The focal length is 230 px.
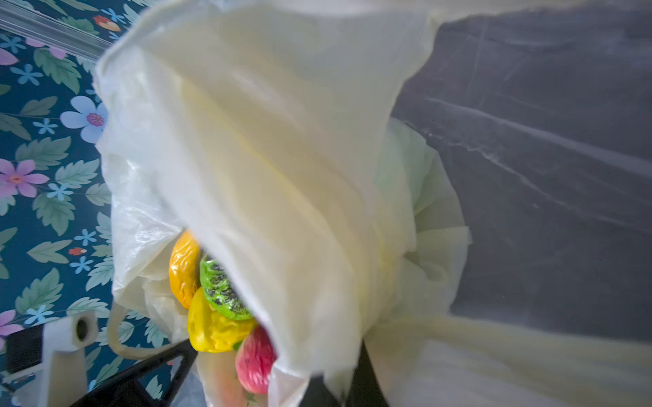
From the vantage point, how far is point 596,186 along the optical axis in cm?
8.9

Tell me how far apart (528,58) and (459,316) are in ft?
0.406

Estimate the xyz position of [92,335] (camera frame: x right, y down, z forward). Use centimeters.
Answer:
(-25.0, 13.1, 23.1)

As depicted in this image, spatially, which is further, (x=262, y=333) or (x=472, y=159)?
(x=262, y=333)

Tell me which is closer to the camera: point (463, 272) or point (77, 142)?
point (463, 272)

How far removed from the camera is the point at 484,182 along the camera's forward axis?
11.6cm

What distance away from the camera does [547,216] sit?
98 mm

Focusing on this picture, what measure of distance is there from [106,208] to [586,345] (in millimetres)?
722

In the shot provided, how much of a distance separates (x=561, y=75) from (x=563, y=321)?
0.318 feet

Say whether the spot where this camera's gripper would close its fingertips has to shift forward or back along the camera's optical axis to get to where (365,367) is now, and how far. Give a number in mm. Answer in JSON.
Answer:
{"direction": "back", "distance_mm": 22}

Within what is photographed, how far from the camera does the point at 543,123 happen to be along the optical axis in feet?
0.335

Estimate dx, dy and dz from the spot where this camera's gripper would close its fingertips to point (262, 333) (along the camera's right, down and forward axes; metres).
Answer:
(-0.056, 0.045, 0.075)

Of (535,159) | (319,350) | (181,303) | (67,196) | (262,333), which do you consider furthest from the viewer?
(67,196)

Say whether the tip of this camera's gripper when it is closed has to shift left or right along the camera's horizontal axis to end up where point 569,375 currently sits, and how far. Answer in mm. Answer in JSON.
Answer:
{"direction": "right", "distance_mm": 90}

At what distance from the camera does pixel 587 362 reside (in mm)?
86

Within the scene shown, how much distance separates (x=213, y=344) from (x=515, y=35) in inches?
11.52

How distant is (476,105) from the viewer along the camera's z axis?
0.122 metres

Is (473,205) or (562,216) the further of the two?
(473,205)

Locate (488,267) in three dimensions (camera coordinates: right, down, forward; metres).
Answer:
(0.072, 0.032, 0.111)

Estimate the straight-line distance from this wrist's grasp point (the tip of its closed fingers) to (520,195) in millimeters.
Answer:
99

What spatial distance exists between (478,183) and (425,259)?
0.047m

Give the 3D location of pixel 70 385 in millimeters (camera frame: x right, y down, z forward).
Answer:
(-243, 160, 208)

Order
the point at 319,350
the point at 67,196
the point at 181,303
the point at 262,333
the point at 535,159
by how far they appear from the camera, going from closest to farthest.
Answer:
1. the point at 319,350
2. the point at 535,159
3. the point at 262,333
4. the point at 181,303
5. the point at 67,196

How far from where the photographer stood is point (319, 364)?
7.4 cm

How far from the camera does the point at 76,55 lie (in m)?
0.457

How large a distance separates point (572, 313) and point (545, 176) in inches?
2.05

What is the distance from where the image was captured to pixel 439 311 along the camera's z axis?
12.6 cm
